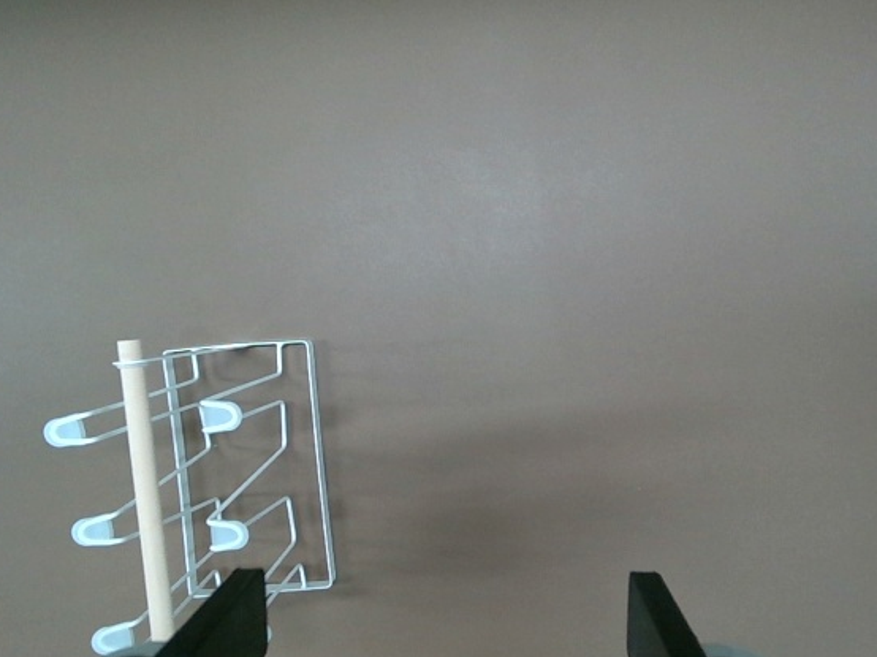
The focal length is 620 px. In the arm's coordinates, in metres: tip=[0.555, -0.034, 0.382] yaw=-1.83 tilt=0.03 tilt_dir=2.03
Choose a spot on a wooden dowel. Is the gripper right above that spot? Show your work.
Wooden dowel: at (133, 374)
Going straight down, the gripper lands at: (486, 375)
Offset right in the picture ≈ -0.205 m
Offset up in the picture ≈ 0.031 m
Picture right, in the arm's axes = (cos(yaw), sin(yaw)) = (cos(-1.83), sin(-1.83)) = (-0.256, -0.967)
Picture up, in the arm's axes = (-sin(yaw), cos(yaw)) = (0.967, -0.256)
Move = offset right × picture right + offset up × picture up = -0.205 × (-0.256, -0.967) + 0.031 × (0.967, -0.256) = (0.082, 0.190) m
New position = tip + move = (0.555, -0.034) + (0.082, 0.190) = (0.637, 0.156) m
Length of the move = √(0.082² + 0.190²) = 0.207 m
Lined up (within 0.02 m)? 0.207 ≥ 0.02, so no
